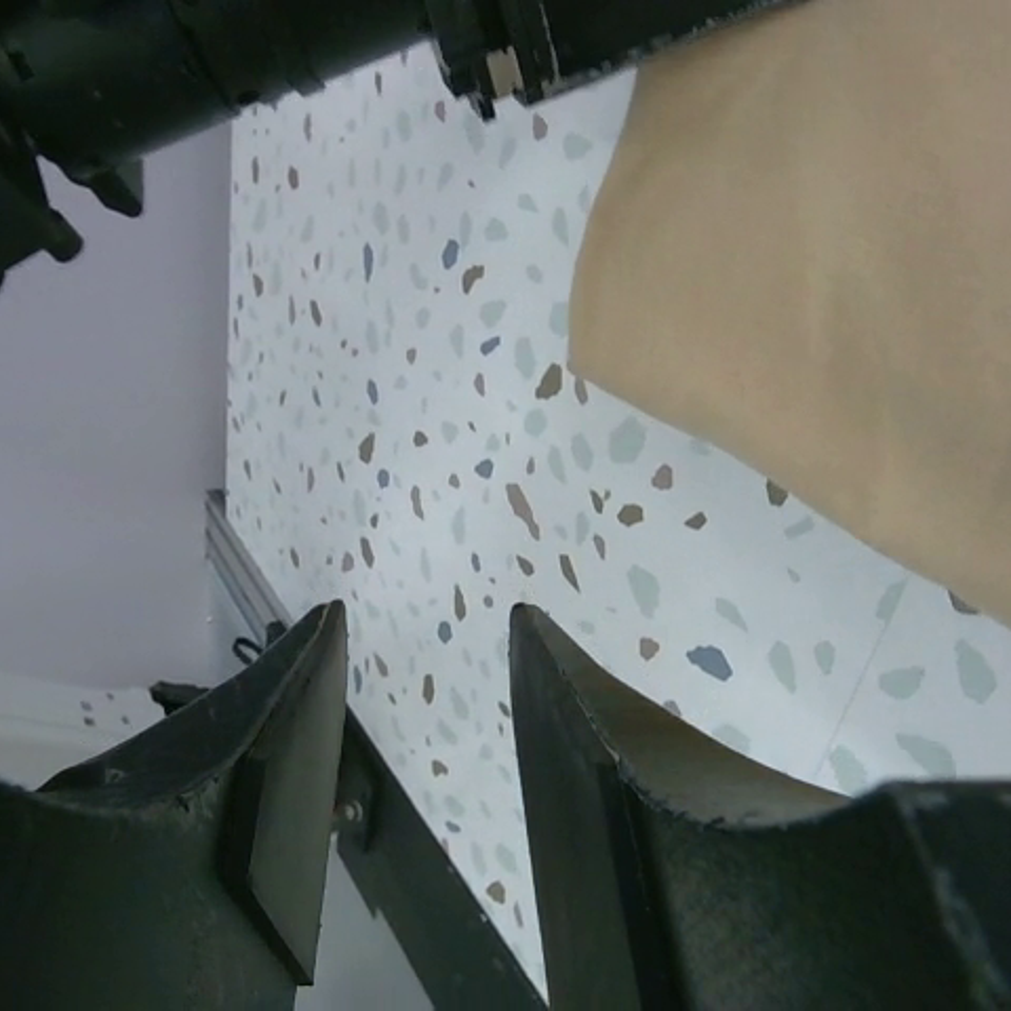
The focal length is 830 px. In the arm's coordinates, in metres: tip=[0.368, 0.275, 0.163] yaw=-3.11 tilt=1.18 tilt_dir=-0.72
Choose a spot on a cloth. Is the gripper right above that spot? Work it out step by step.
Cloth: pixel (835, 262)
Spot straight below the gripper: (876, 538)
Error right in the picture ≈ -0.013 m
Error up in the picture ≈ 0.069 m
Picture right, in the arm's axes = (cos(yaw), sin(yaw)) = (cos(-3.11), sin(-3.11)) = (-1.000, -0.032)
Picture up, in the arm's axes = (-sin(yaw), cos(yaw)) = (0.032, -1.000)
Move = error right · picture right + error up · picture up = -0.013 · (-1.000, -0.032) + 0.069 · (0.032, -1.000) = (0.015, -0.069) m
Goal = tip + move = (0.368, 0.275) + (0.015, -0.069) = (0.383, 0.206) m
Length of the move = √(0.015² + (-0.069)²) = 0.071 m
Lined up (within 0.02 m)? 0.071 ≥ 0.02, so no
